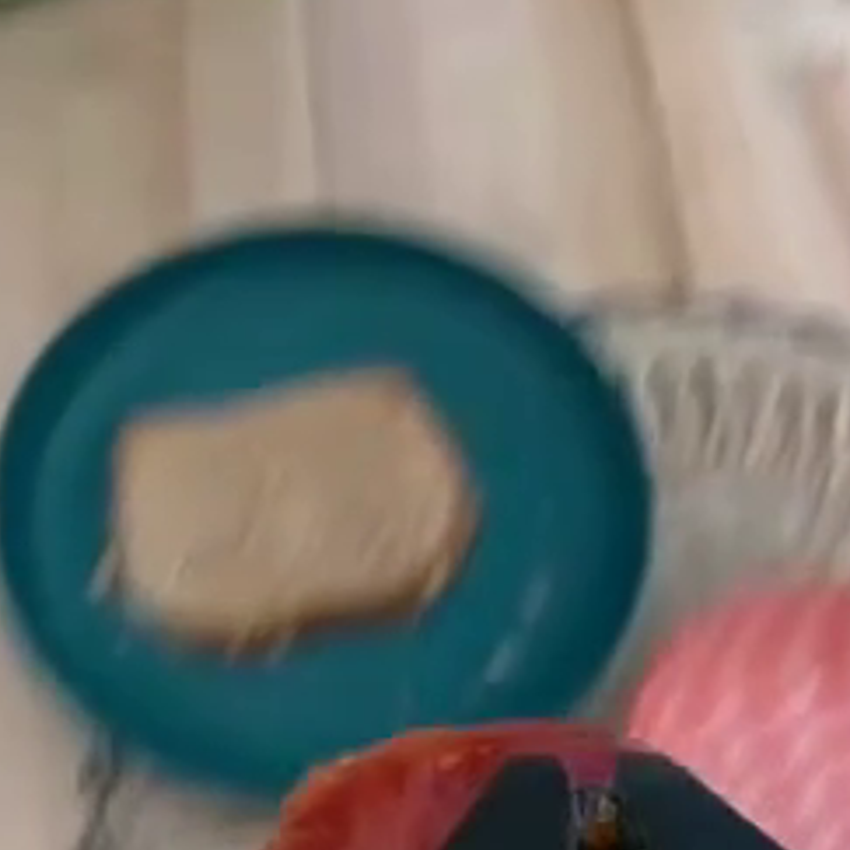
What width must the gripper clear to close on the toast slice near (x=299, y=512)? Measure in cm.
Answer: 11 cm
what is distance of the toast slice near (x=299, y=512) to the camera
Measure in cm.
Answer: 35 cm
